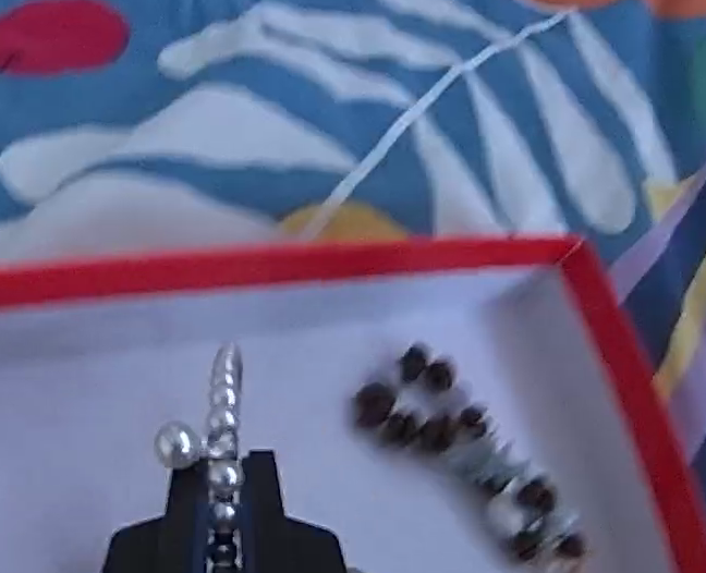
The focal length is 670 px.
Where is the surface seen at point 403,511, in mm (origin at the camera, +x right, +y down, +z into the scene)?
(15, 61, 175)

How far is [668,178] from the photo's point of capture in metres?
0.309

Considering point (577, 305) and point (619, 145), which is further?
point (619, 145)

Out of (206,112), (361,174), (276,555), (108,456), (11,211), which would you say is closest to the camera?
(276,555)

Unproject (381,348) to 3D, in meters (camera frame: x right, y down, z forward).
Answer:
(0.009, 0.018, 0.196)

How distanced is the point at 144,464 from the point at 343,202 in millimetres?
104

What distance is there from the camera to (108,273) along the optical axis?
141mm

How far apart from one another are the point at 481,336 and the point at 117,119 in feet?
0.457

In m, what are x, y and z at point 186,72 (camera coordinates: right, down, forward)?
(-0.059, -0.079, 0.231)

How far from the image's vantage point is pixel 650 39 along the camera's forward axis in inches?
13.48

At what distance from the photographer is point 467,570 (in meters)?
0.173

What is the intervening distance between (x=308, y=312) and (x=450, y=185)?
0.093m

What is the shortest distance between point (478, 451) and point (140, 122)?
149 mm

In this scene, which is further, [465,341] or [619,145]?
[619,145]

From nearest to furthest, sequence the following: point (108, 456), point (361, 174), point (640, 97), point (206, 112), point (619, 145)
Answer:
point (108, 456), point (206, 112), point (361, 174), point (619, 145), point (640, 97)

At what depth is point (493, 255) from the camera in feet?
0.651

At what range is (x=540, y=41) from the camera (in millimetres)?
332

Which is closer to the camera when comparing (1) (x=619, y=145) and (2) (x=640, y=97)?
(1) (x=619, y=145)

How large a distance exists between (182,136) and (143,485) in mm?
104

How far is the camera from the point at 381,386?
7.33 inches

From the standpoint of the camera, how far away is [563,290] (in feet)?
0.701

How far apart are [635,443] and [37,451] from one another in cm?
17.1

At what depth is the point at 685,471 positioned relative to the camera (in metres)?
0.177
